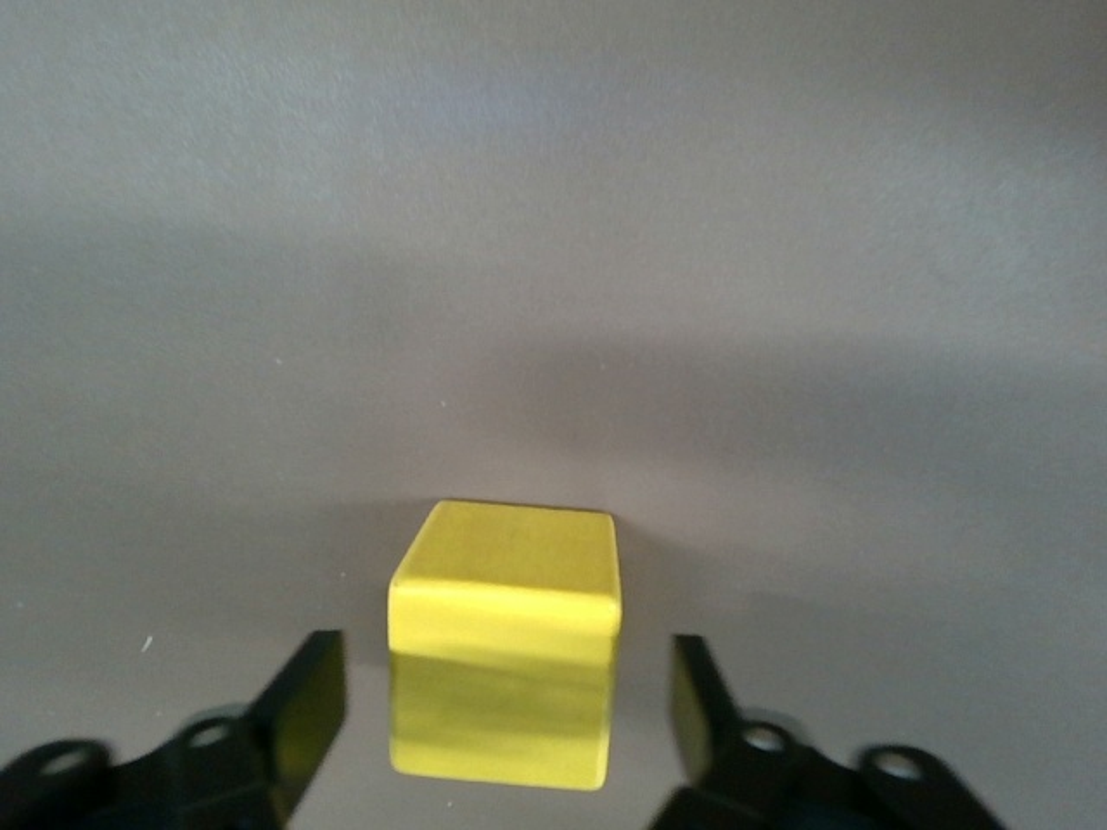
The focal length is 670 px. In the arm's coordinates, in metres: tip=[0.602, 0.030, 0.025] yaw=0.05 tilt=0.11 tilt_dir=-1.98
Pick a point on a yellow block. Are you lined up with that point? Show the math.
Yellow block: pixel (507, 640)
Spot straight below the gripper: (513, 661)
Offset right in the image ≈ 0.001 m
Offset up in the image ≈ 0.015 m
Image right, in the arm's axes = (cos(yaw), sin(yaw)) = (cos(0.05), sin(0.05)) = (0.999, 0.050)
Image up, in the arm's axes = (-sin(yaw), cos(yaw)) = (-0.050, 0.999)
Move = offset right * image right + offset up * image up = 0.001 * (0.999, 0.050) + 0.015 * (-0.050, 0.999) = (0.000, 0.015) m
Goal = tip + move = (0.602, 0.030) + (0.000, 0.015) = (0.602, 0.045) m
Length of the move = sqrt(0.000^2 + 0.015^2) = 0.015 m
Lined up (within 0.02 m)? 0.015 < 0.02, so yes
